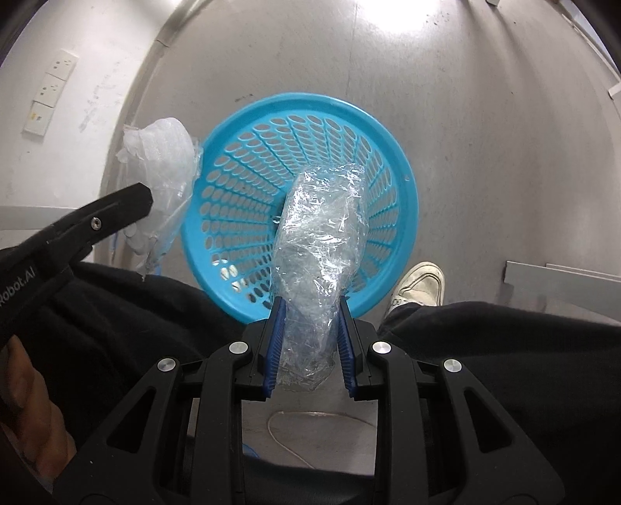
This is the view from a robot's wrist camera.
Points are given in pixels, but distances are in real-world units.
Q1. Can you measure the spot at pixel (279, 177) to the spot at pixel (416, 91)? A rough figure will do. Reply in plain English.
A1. The distance from the spot at pixel (279, 177) to the spot at pixel (416, 91) is 0.38 meters.

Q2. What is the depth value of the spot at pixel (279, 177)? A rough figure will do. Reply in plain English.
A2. From the lens, the spot at pixel (279, 177) is about 0.42 meters away.

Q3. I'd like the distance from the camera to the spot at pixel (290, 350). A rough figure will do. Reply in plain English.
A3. From the viewpoint of this photo, the spot at pixel (290, 350) is 0.11 meters away.

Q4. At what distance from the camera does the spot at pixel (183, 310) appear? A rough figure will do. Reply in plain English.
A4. The range from the camera to the spot at pixel (183, 310) is 0.28 meters.

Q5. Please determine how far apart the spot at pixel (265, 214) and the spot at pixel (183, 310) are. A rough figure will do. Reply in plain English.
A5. Going straight from the spot at pixel (265, 214) to the spot at pixel (183, 310) covers 0.24 meters.

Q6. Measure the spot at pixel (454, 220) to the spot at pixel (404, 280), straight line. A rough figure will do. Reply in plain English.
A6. Going straight from the spot at pixel (454, 220) to the spot at pixel (404, 280) covers 0.17 meters.

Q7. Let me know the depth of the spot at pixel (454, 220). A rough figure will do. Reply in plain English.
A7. The photo places the spot at pixel (454, 220) at a depth of 0.43 meters.

